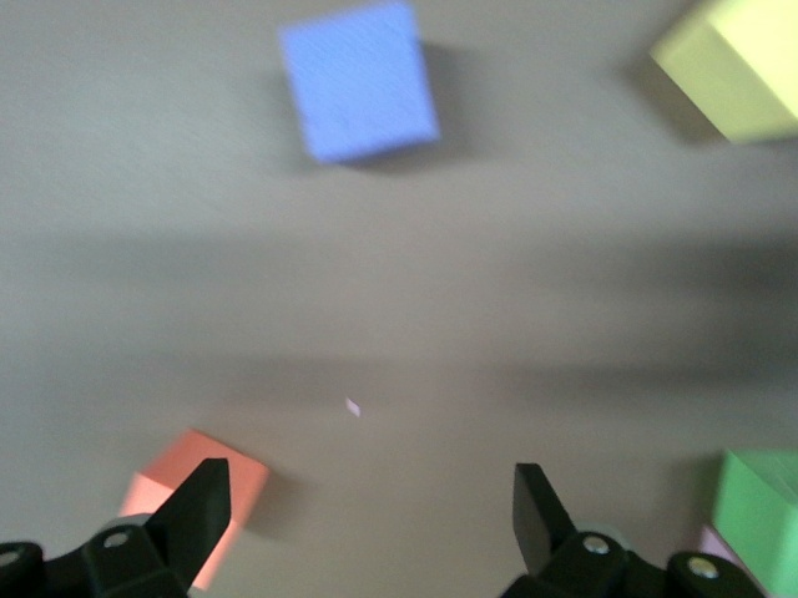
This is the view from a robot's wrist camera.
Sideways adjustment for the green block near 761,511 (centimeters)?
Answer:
Right: 22.3 centimeters.
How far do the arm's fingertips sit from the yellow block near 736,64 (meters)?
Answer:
0.245 meters.
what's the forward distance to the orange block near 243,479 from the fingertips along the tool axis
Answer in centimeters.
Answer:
14.9 centimeters.
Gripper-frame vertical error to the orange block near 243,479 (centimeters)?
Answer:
Down: 6.7 centimeters.
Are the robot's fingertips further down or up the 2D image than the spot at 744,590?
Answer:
Up.
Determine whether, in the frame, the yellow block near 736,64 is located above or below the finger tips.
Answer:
Above.
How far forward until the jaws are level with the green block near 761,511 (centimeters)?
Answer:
11.5 centimeters.
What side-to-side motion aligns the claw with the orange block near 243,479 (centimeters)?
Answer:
Left: 9.5 centimeters.
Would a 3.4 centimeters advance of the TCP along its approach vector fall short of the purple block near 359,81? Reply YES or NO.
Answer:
YES.
